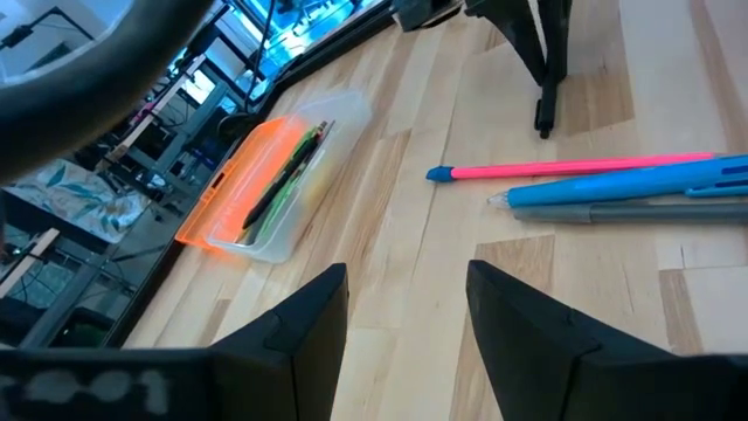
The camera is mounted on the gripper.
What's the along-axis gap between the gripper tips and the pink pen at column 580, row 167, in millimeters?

114

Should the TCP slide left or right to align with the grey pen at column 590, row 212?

right

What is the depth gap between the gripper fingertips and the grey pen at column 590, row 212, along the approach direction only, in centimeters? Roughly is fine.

8

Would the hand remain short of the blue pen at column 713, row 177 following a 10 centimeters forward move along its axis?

no

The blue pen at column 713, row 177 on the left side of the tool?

no

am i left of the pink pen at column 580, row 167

yes

